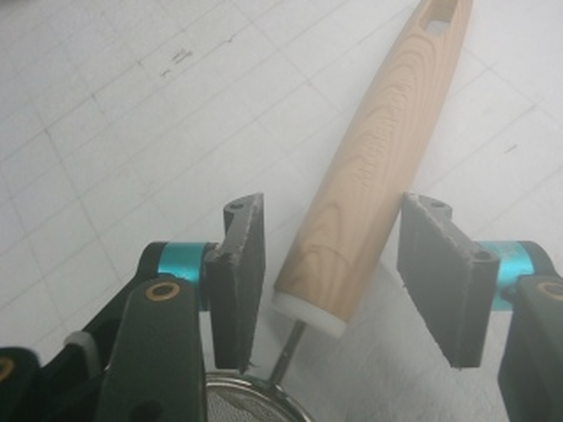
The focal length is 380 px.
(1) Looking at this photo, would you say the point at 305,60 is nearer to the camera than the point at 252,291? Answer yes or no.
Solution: No.
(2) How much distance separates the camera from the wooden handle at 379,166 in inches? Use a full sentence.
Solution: Judging by eye, the wooden handle at 379,166 is 3.9in from the camera.
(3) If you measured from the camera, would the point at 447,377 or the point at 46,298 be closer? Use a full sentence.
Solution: In the comparison between the point at 447,377 and the point at 46,298, the closer to the camera is the point at 447,377.
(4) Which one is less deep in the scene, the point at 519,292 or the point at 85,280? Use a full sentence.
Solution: Of the two, the point at 519,292 and the point at 85,280, the one nearest the camera is the point at 519,292.
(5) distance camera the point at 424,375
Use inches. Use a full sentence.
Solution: The depth of the point at 424,375 is 4.0in.
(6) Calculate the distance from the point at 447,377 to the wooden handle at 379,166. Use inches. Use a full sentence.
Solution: The straight-line distance between the point at 447,377 and the wooden handle at 379,166 is 2.3in.
